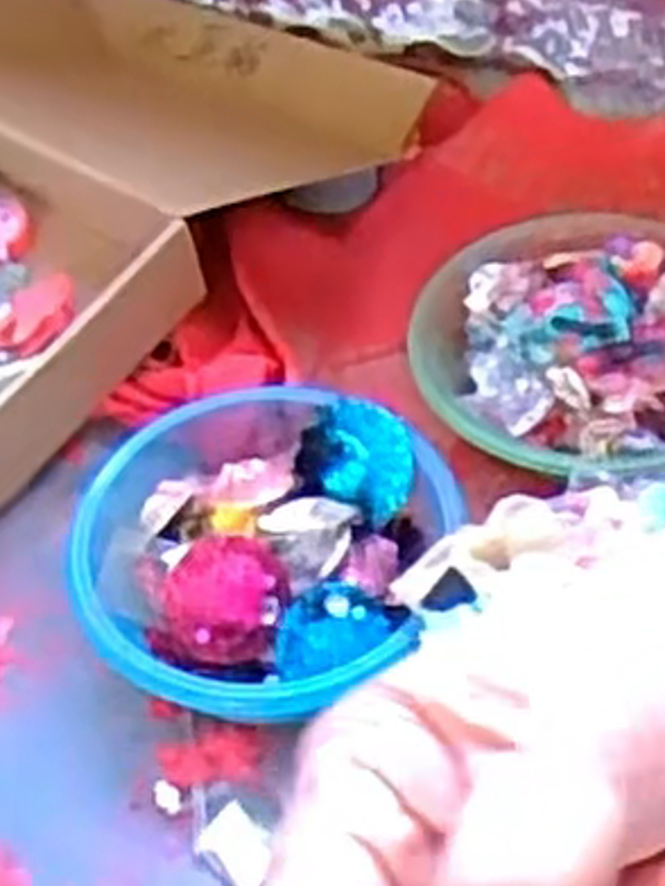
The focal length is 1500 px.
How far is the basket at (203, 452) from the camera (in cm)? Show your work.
Opposite edges: (71, 522), (465, 522)
Physical span ≈ 23.1 cm
Span in pixels = 465 - 71 = 394 px
Depth = focal length × physical span / span in pixels = 1500 × 23.1 / 394 = 87.9 cm
